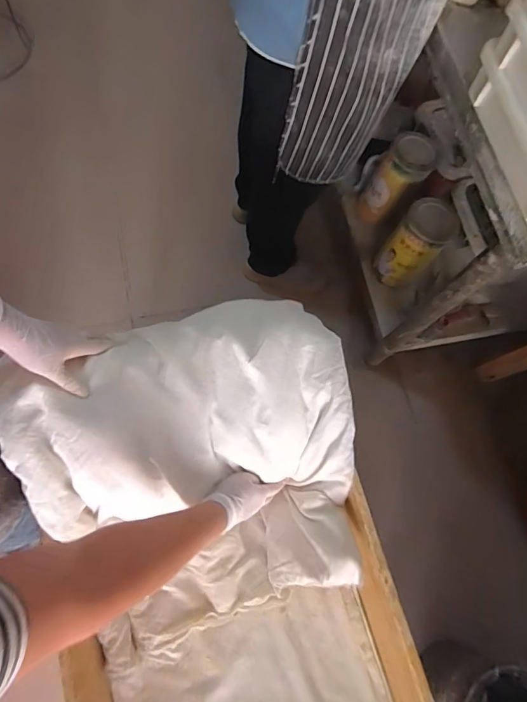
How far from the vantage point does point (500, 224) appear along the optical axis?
668 millimetres

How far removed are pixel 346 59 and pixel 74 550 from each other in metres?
0.774

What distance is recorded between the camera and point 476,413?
1422mm

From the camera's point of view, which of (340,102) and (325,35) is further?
(340,102)

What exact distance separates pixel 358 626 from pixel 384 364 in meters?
1.014

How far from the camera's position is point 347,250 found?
1327 millimetres

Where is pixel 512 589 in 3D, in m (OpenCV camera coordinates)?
(0.697, 0.679, 1.211)

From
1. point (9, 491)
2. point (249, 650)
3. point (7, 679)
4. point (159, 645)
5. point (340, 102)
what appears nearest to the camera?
point (7, 679)

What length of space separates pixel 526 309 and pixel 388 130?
0.733m

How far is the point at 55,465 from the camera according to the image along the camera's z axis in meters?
0.502

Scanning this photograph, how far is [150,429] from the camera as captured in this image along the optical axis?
52.7cm

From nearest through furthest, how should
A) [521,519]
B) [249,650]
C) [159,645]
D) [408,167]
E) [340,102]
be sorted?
[159,645], [249,650], [340,102], [408,167], [521,519]

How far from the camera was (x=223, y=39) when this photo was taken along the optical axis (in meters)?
2.270

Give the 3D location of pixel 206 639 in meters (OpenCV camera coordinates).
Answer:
(-0.087, 0.437, 0.613)

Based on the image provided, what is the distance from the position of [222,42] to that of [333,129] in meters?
1.911

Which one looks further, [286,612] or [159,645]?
[286,612]

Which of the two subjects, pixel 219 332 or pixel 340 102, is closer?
pixel 219 332

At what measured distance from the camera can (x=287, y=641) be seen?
2.076 ft

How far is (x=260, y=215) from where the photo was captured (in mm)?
1155

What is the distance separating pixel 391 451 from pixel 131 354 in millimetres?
1168

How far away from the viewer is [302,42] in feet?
2.268

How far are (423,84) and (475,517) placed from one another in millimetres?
1310

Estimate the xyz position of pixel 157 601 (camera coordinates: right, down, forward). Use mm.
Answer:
(-153, 361, 581)
